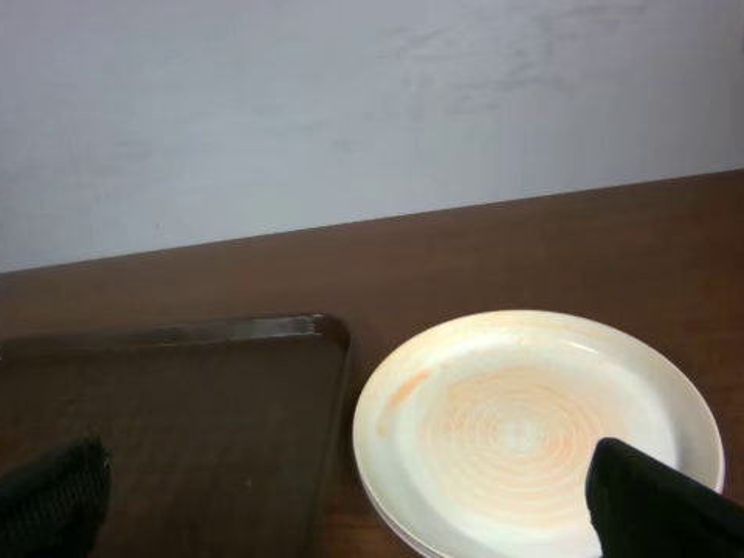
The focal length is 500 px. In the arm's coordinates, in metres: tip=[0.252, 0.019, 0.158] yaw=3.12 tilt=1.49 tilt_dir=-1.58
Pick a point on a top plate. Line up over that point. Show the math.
Top plate: pixel (535, 427)
Going straight down, the gripper lands: below the picture
Error right in the picture ≈ 0.081 m
Error up in the picture ≈ 0.149 m
Picture right, in the arm's axes = (cos(yaw), sin(yaw)) = (cos(3.12), sin(3.12)) = (-1.000, 0.022)
Picture up, in the arm's axes = (-sin(yaw), cos(yaw)) = (-0.022, -1.000)
Move = error right × picture right + error up × picture up = 0.081 × (-1.000, 0.022) + 0.149 × (-0.022, -1.000) = (-0.084, -0.147) m
Goal = tip + move = (0.252, 0.019) + (-0.084, -0.147) = (0.168, -0.128) m
Distance to move = √((-0.084)² + (-0.147)²) = 0.169 m
Lined up before the move (within 0.02 m)? 0.169 ≥ 0.02, so no
